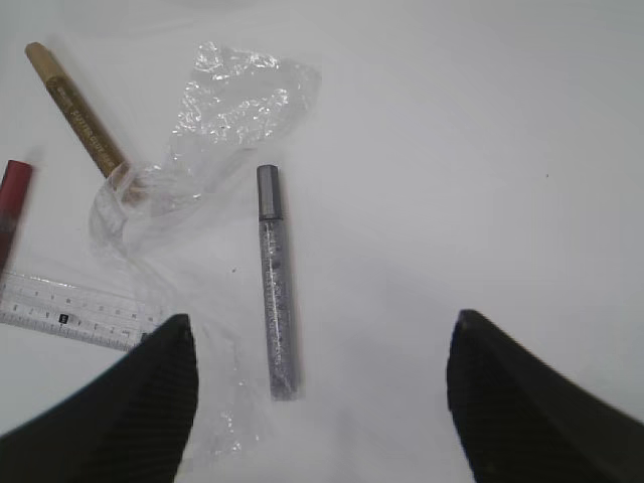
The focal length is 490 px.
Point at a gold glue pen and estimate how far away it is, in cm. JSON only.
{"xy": [75, 106], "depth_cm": 30.6}
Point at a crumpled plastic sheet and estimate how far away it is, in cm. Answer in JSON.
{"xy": [216, 121], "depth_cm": 30.4}
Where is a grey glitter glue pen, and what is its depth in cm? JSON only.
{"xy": [273, 272], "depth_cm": 27.0}
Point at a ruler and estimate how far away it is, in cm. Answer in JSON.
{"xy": [70, 312], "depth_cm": 29.0}
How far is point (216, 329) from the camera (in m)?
0.281
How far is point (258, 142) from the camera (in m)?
0.297
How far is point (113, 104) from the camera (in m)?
0.317
